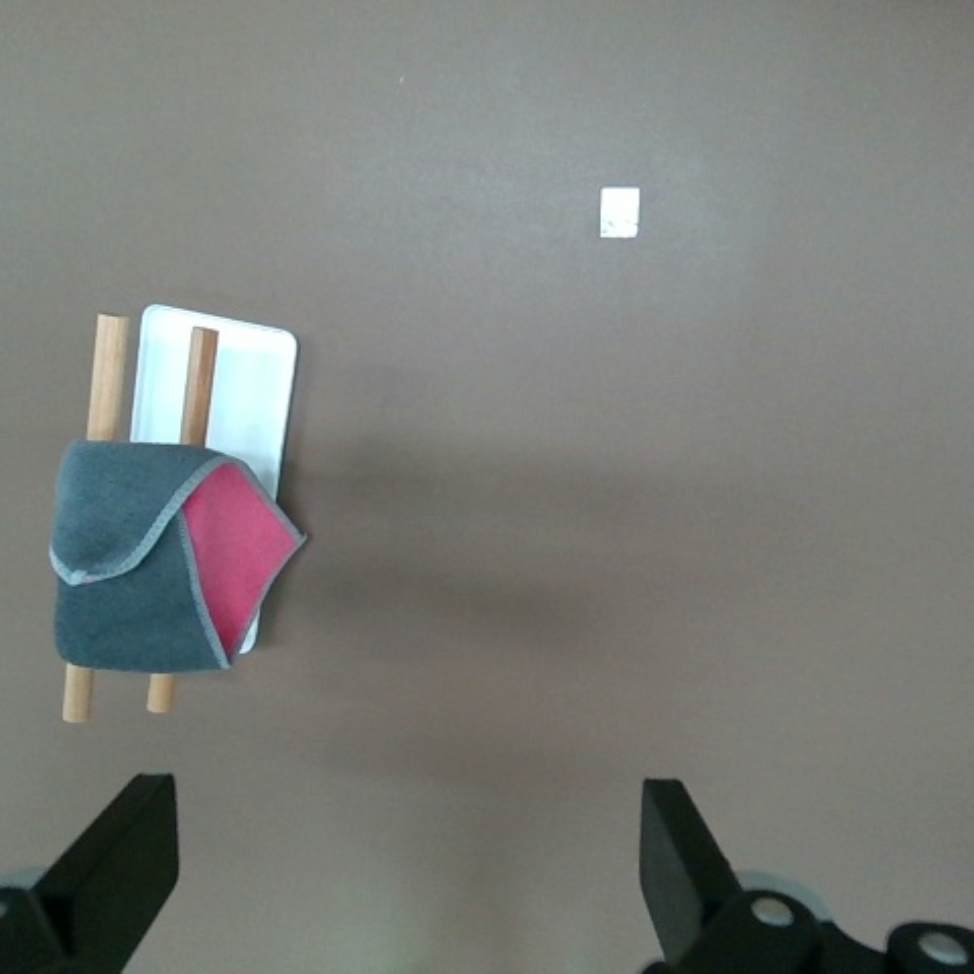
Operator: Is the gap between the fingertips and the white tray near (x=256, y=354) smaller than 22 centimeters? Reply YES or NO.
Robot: NO
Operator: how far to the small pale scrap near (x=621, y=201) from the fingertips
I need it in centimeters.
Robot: 44.2
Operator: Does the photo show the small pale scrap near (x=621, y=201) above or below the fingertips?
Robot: above
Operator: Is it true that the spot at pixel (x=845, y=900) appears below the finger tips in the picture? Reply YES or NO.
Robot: YES
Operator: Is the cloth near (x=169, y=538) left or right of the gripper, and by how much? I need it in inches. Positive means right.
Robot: -6.1
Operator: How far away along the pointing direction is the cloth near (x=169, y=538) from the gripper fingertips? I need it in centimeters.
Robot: 27.7
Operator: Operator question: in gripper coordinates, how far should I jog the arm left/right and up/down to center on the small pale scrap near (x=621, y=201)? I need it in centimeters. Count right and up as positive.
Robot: (11.3, 22.2)
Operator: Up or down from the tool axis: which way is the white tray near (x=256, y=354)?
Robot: up
